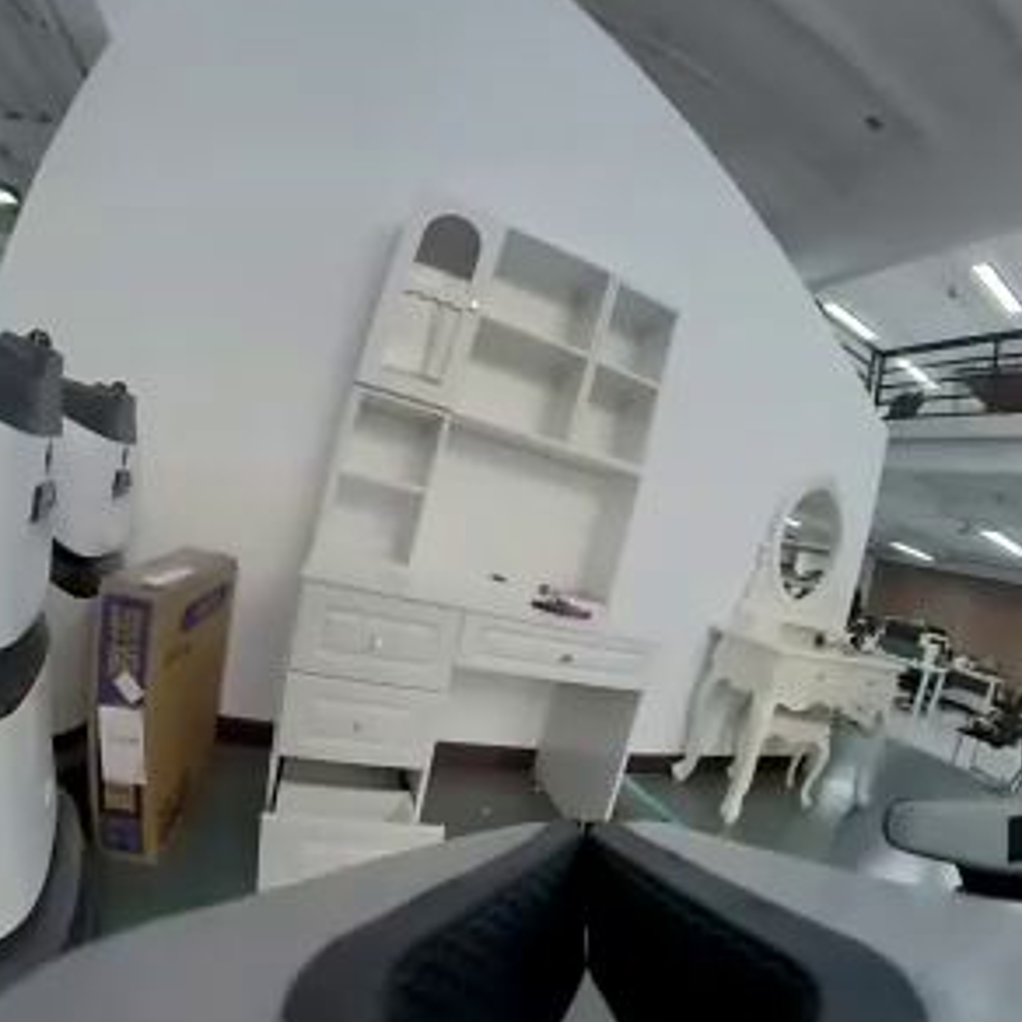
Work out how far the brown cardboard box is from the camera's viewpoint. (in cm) 92.5
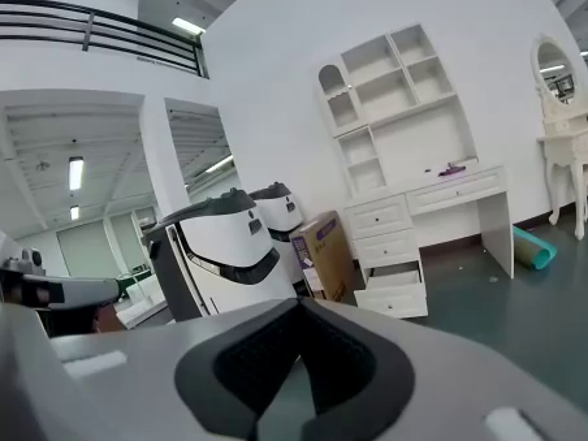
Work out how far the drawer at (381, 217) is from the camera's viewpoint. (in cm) 115.4
